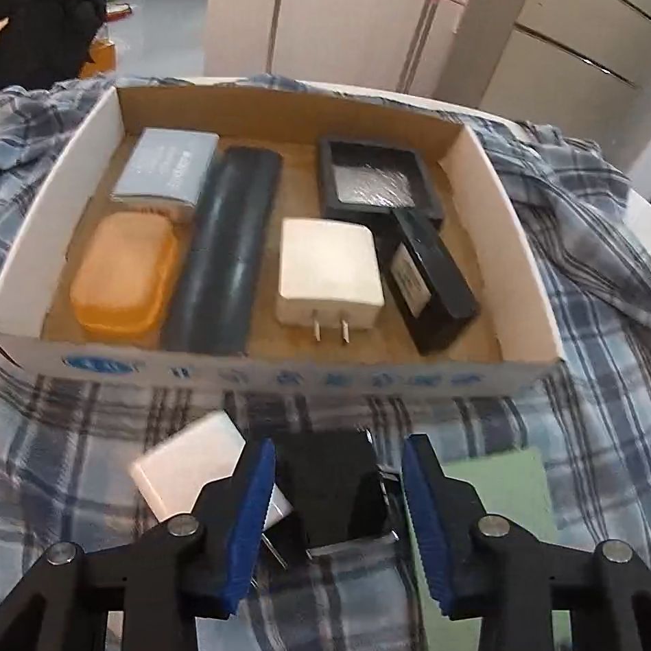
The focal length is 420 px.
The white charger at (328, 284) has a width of 5 cm.
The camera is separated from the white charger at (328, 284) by 18 cm.
